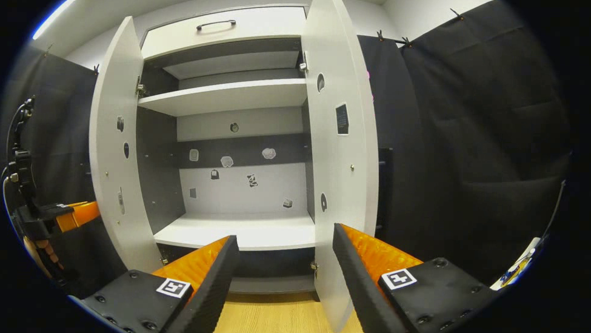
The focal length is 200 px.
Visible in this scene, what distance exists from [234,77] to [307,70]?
44.6cm

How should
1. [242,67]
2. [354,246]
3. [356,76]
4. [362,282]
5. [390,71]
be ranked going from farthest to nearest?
1. [390,71]
2. [242,67]
3. [356,76]
4. [354,246]
5. [362,282]

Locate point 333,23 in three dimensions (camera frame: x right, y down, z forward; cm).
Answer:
(6.2, -23.7, 21.0)

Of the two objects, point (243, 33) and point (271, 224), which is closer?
point (243, 33)

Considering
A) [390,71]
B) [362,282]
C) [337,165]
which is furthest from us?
[390,71]

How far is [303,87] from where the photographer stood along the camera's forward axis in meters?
0.514

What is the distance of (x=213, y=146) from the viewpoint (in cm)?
77.4

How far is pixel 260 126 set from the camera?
2.595 feet

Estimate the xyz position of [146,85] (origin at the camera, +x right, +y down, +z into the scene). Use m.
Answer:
(-0.490, -0.296, 0.447)

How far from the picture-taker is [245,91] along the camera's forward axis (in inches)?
19.96

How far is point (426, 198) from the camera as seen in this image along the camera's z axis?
40.09 inches

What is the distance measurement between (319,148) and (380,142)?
71.9 centimetres

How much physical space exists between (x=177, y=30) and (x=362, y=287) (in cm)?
73.2

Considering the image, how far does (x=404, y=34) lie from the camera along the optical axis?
119.0cm

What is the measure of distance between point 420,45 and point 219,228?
1.615m

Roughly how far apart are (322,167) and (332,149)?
0.090 m

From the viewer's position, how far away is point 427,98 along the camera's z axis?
3.068ft

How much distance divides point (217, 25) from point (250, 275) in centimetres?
109.3

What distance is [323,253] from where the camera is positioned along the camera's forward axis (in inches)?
17.77

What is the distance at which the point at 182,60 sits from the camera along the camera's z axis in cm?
47.8

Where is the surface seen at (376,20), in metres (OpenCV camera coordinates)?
(0.819, -1.520, 1.195)

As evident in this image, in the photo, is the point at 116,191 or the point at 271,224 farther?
the point at 271,224

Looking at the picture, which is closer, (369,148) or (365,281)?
(365,281)
